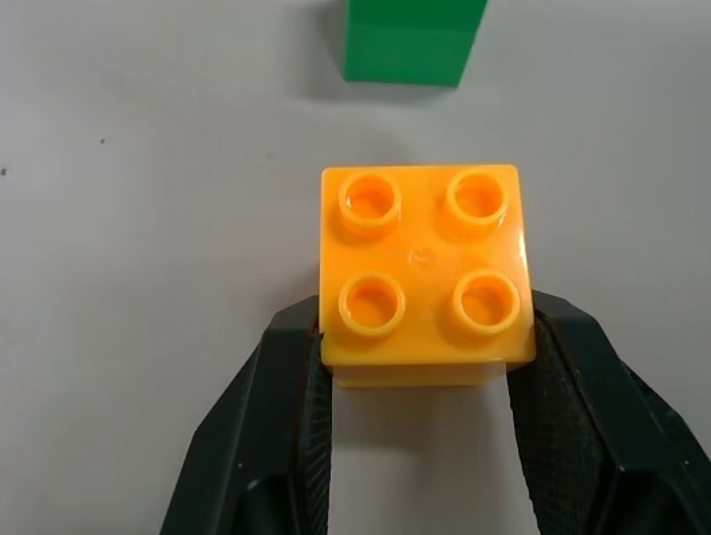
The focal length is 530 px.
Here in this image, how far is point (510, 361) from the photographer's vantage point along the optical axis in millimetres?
81

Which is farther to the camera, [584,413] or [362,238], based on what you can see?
[362,238]

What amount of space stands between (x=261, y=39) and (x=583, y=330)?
0.366 ft

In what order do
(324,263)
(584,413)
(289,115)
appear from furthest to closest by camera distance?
1. (289,115)
2. (324,263)
3. (584,413)

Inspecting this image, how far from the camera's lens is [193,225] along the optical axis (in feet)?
0.389

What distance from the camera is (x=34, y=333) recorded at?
0.356 ft

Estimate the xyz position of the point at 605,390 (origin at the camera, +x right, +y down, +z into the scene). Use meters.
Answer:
(0.031, 0.016, 0.065)

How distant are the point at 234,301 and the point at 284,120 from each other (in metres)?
0.049

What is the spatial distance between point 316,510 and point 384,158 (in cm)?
8.4

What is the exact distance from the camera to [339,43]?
142mm

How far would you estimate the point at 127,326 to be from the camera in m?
0.109

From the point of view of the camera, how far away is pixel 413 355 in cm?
8.0

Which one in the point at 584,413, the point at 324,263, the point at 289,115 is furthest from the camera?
the point at 289,115

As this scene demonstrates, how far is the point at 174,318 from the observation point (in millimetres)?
110

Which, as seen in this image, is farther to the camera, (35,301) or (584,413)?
(35,301)

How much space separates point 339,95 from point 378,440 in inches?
3.36

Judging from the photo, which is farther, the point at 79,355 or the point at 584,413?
the point at 79,355

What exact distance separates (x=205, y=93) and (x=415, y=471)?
0.333 ft

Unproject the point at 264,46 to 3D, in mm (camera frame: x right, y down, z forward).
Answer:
(-24, -58, 140)

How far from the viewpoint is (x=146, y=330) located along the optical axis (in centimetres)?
10.9

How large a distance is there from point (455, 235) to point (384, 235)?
1.1 centimetres

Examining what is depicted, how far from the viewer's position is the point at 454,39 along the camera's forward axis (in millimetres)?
122

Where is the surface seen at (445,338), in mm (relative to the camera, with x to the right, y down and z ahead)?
(14, 11, 80)
